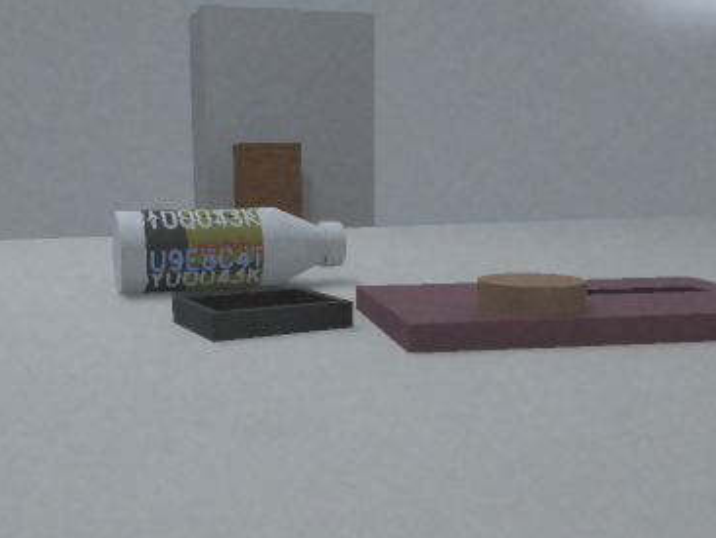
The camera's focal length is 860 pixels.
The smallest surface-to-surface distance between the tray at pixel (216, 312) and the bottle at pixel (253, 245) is 7.6 cm.
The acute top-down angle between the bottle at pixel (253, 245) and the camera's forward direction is 68 degrees.
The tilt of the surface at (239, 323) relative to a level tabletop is 89 degrees.
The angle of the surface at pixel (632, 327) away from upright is 1 degree.
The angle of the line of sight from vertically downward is 83 degrees.
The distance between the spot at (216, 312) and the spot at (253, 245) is 15.0 cm.
